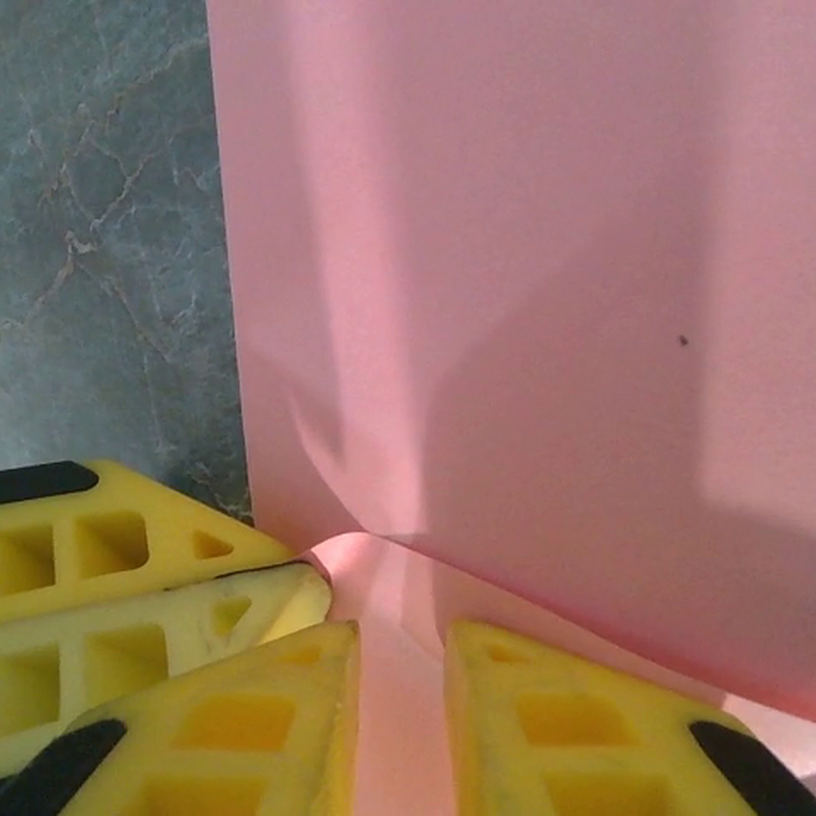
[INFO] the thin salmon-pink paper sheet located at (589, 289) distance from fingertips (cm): 6
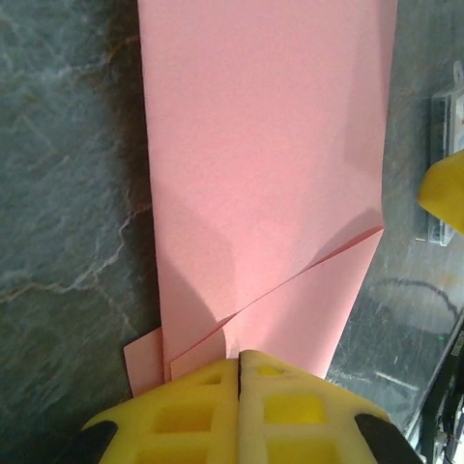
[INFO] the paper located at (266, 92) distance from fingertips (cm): 7
